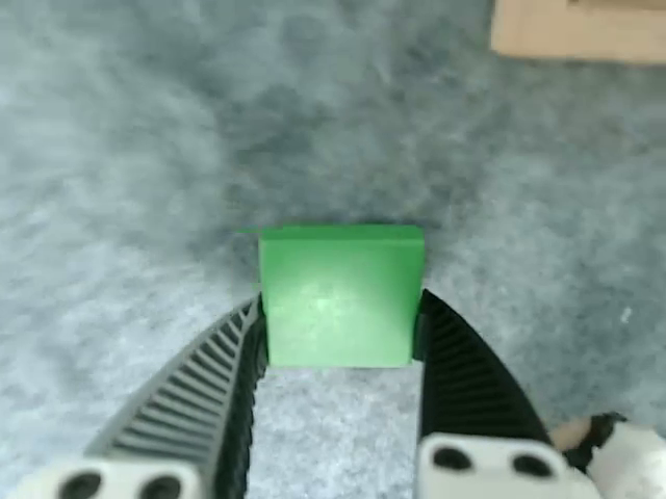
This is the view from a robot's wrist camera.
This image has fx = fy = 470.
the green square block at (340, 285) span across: 0.038 metres
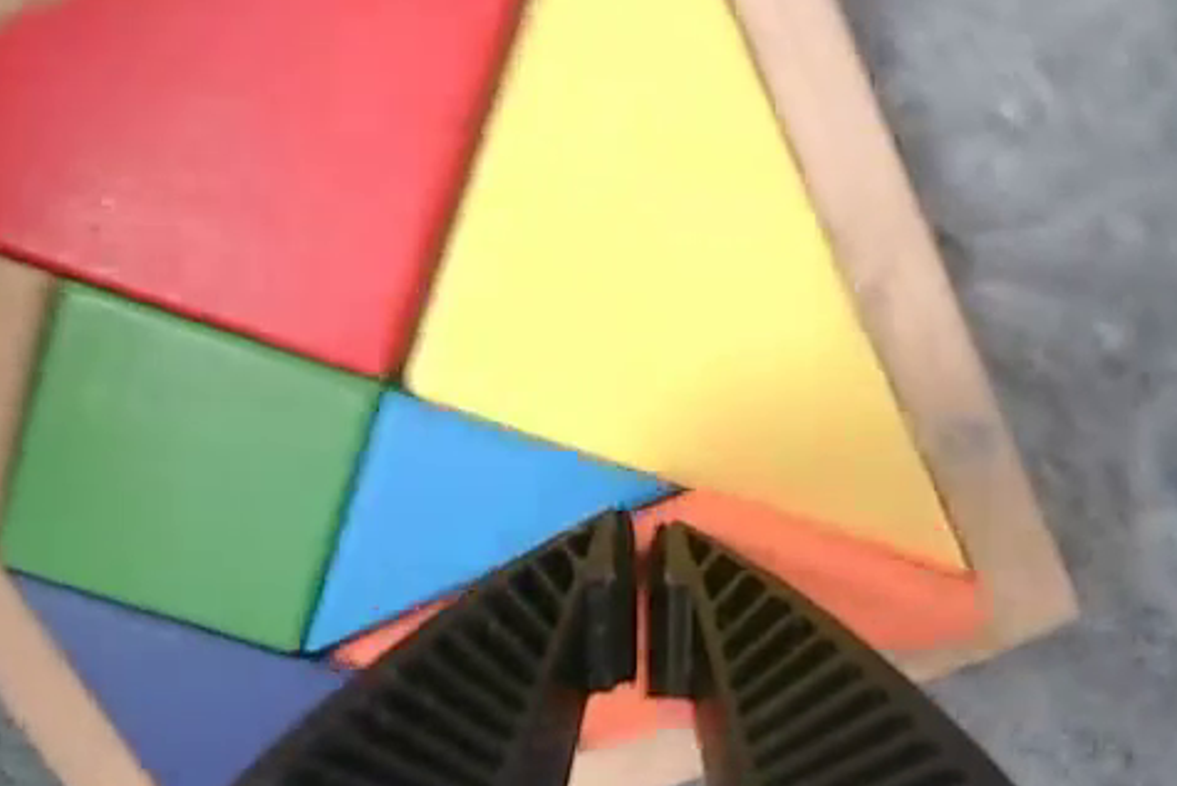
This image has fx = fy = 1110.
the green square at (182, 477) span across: 0.035 metres
